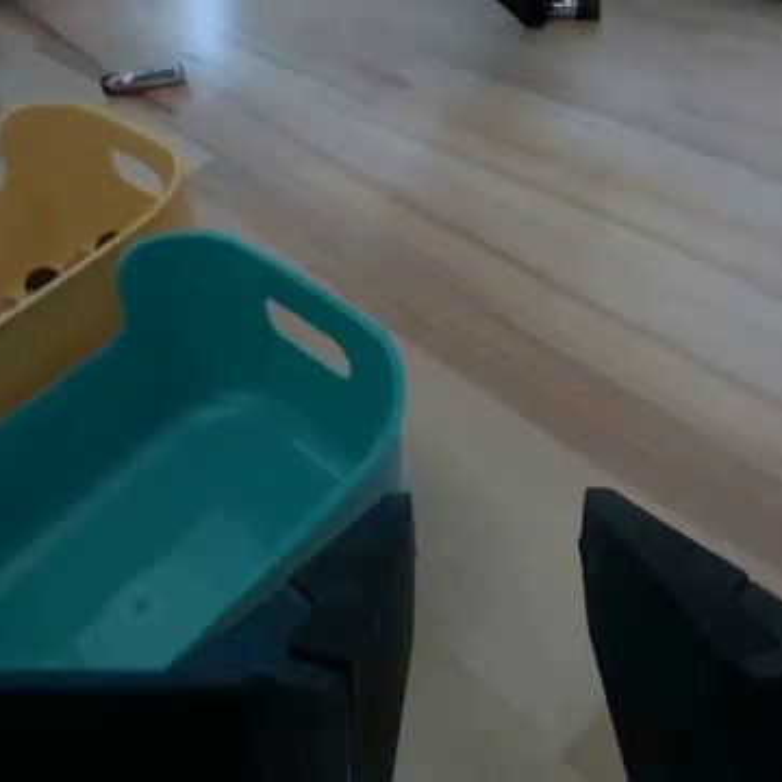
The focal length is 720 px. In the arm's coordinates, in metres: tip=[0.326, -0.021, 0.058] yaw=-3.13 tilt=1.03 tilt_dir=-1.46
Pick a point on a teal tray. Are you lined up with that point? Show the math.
Teal tray: at (118, 520)
Going straight down, the gripper lands at: (518, 668)
Error right in the image ≈ -0.110 m
Error up in the image ≈ 0.045 m
Image right, in the arm's axes = (cos(yaw), sin(yaw)) = (cos(-3.13), sin(-3.13)) = (-1.000, -0.012)
Image up, in the arm's axes = (-sin(yaw), cos(yaw)) = (0.012, -1.000)
Move = error right × image right + error up × image up = -0.110 × (-1.000, -0.012) + 0.045 × (0.012, -1.000) = (0.111, -0.044) m
Goal = tip + move = (0.326, -0.021) + (0.111, -0.044) = (0.437, -0.065) m
Distance to move = √(0.111² + (-0.044)²) = 0.119 m
Lined up (within 0.02 m)? 0.119 ≥ 0.02, so no
